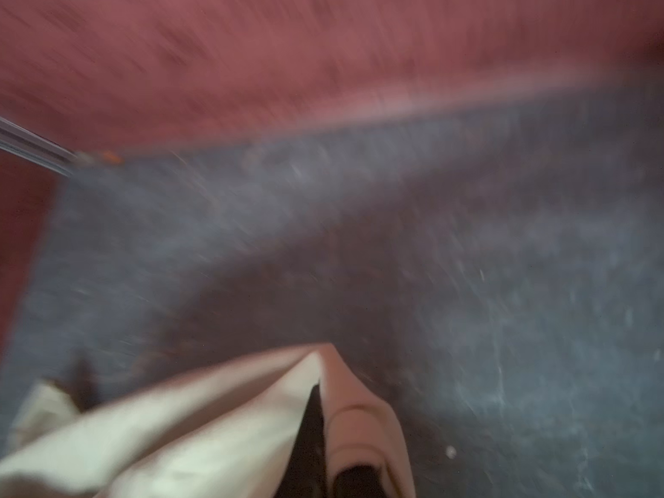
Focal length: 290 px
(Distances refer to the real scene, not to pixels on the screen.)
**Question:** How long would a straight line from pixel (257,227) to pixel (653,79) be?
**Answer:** 393 millimetres or so.

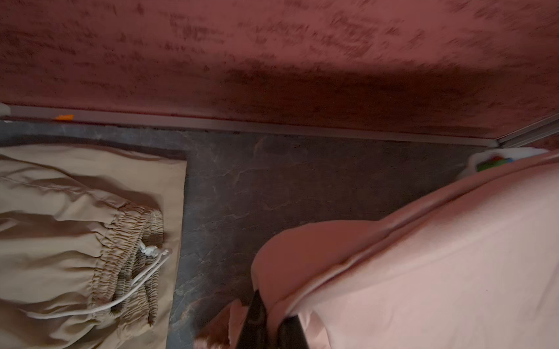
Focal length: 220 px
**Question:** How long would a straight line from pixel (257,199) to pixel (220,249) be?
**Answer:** 99 millimetres or so.

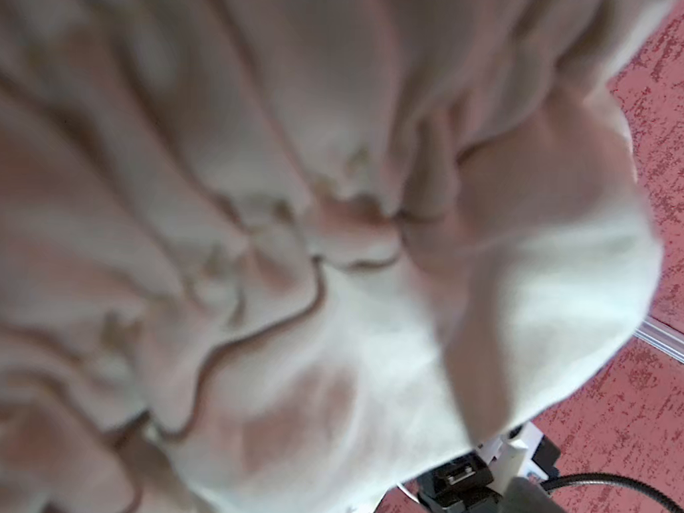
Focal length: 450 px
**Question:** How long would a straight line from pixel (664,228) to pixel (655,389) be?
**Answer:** 370 millimetres or so.

